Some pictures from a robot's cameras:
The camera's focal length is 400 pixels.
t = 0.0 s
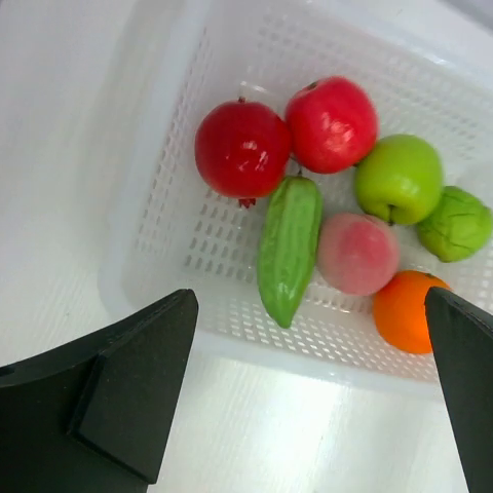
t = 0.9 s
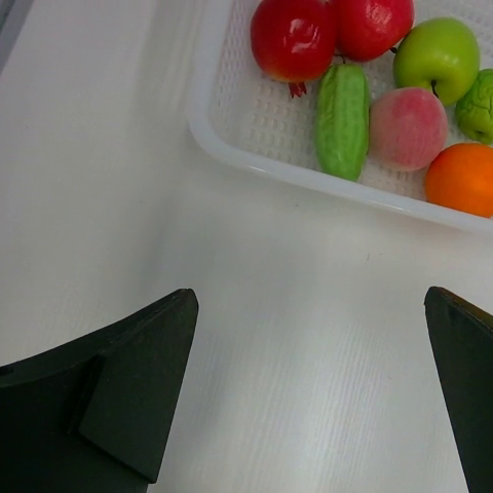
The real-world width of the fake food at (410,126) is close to 6.8 cm.
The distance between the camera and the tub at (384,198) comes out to 28.9 cm.
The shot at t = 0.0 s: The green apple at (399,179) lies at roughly 32.9 cm from the camera.
